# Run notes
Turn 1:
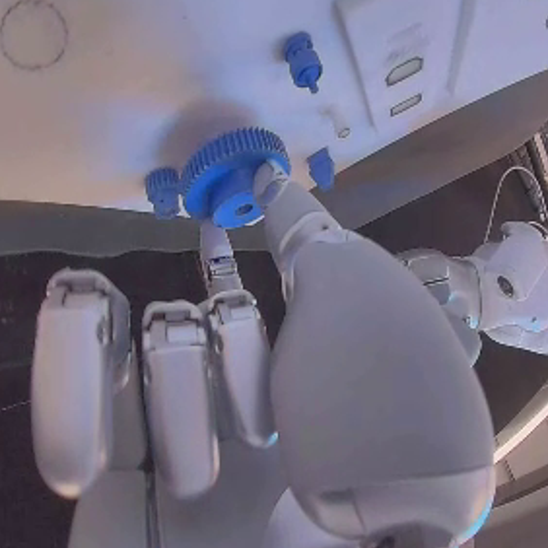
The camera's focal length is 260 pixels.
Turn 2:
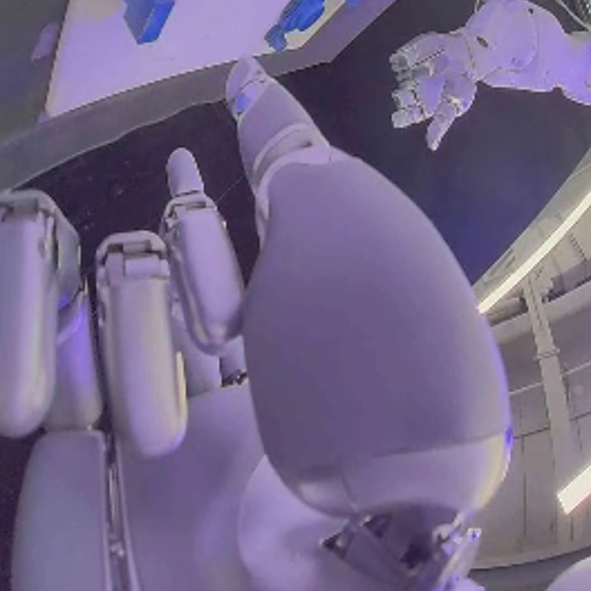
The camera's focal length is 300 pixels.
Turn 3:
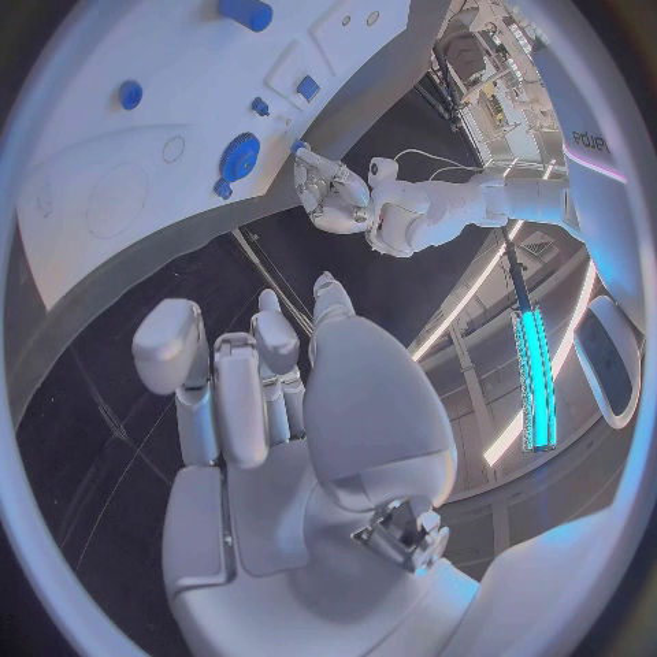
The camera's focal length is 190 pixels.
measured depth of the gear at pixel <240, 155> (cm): 17.6
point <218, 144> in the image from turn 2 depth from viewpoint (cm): 84.0
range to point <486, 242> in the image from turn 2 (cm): 133.6
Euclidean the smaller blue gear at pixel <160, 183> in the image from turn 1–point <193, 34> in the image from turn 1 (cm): 8.0
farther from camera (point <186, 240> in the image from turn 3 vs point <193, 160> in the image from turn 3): point <186, 240> in the image from turn 3
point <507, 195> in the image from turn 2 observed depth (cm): 123.4
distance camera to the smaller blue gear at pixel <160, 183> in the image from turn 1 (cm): 14.3
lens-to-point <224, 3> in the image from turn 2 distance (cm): 16.0
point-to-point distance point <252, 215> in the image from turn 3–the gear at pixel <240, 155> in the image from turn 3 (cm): 23.9
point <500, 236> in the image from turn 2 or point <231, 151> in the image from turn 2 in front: point <231, 151> in the image from turn 2
